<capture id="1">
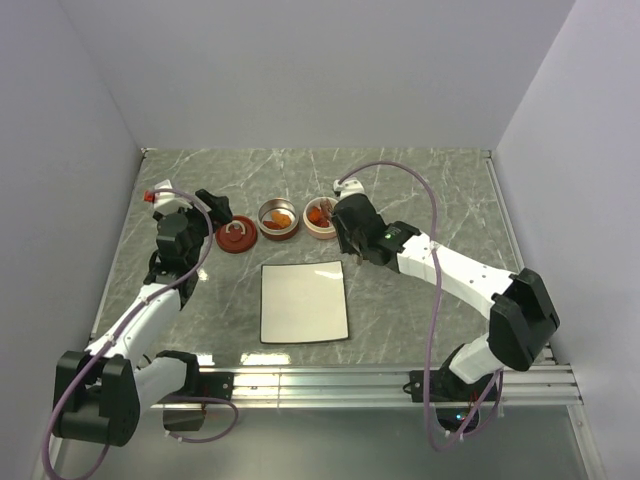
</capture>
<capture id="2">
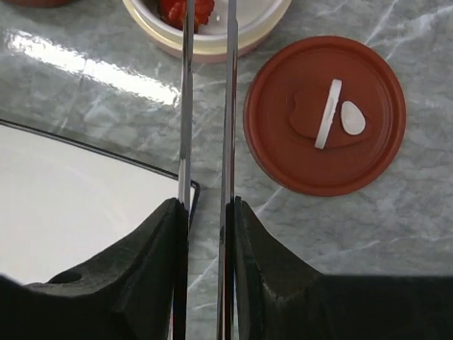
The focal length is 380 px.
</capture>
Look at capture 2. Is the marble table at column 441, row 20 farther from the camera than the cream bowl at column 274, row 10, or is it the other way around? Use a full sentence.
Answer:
Given the marble table at column 441, row 20 and the cream bowl at column 274, row 10, the farther one from the lens is the marble table.
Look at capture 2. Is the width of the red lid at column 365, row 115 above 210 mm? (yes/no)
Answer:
no
